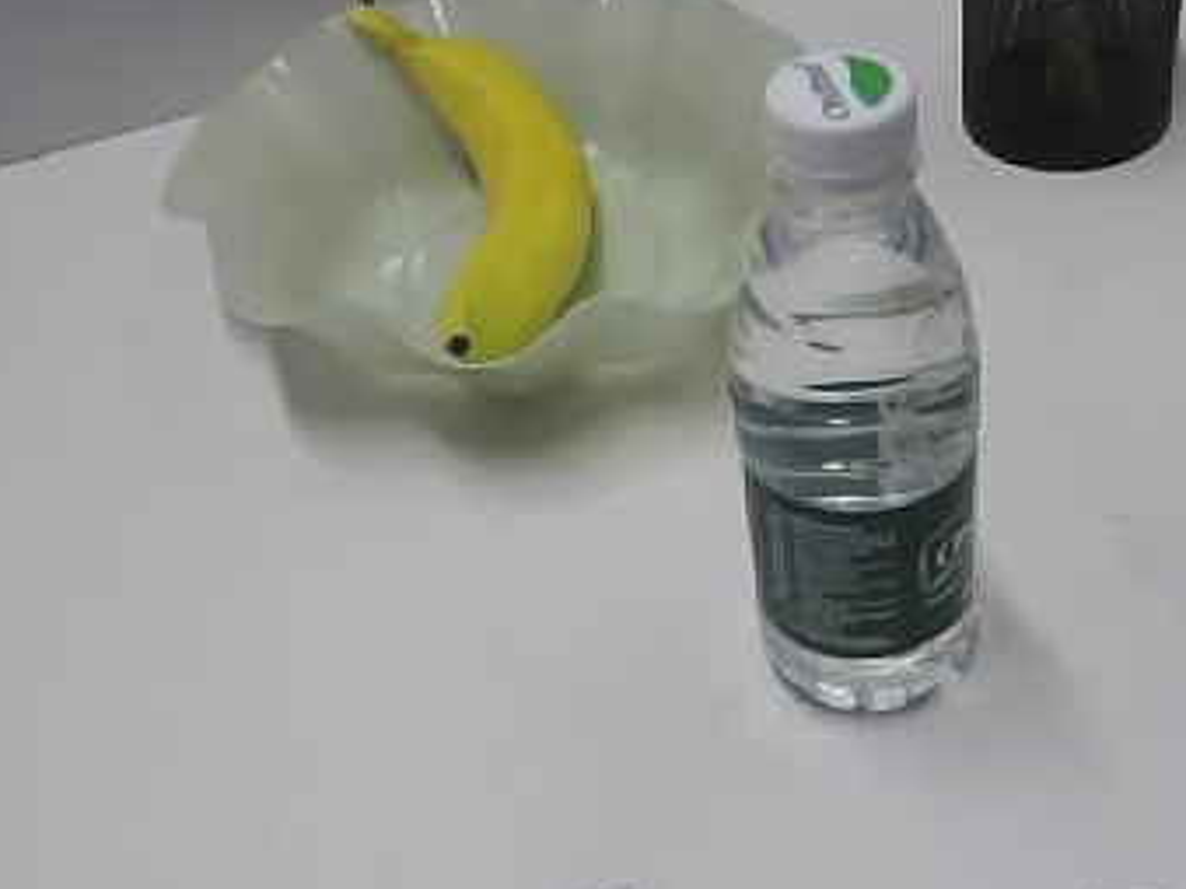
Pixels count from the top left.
From the camera, how far is the bottle?

Roughly 0.369 m from the viewpoint.

Quick check: width of the bottle?

Something like 0.055 m.

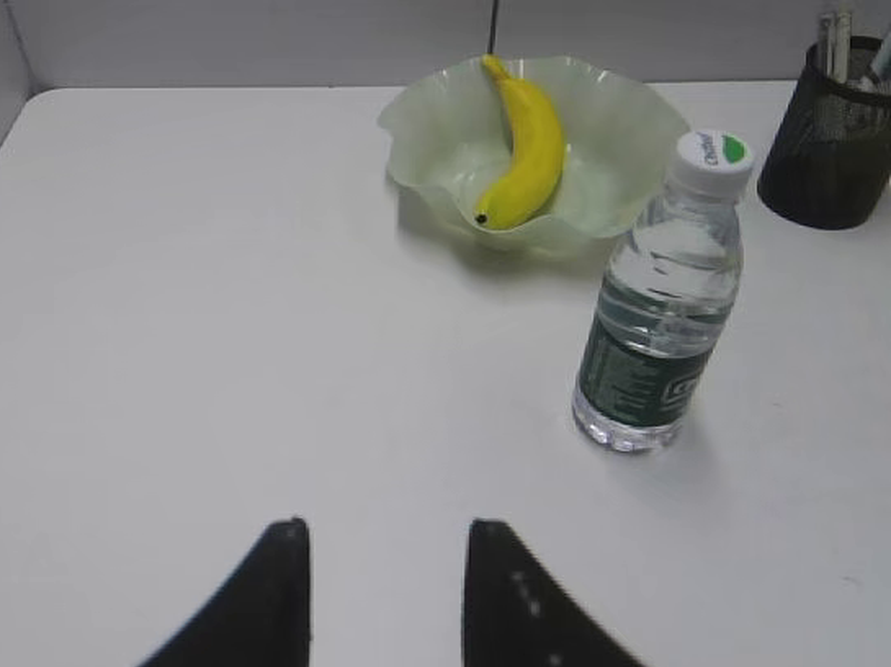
From the camera, how far is the bottle?

Roughly 0.349 m from the viewpoint.

